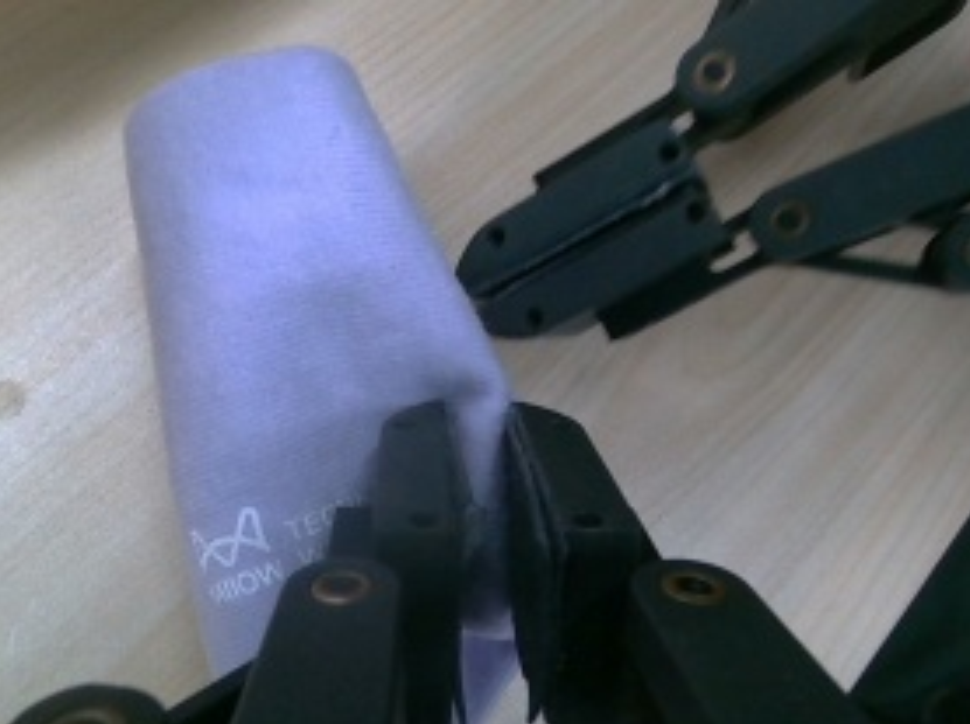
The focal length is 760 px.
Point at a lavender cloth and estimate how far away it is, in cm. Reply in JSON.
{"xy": [313, 320], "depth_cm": 8.5}
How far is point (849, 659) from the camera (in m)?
0.159
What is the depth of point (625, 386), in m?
0.151
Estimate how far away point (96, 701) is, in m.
0.059
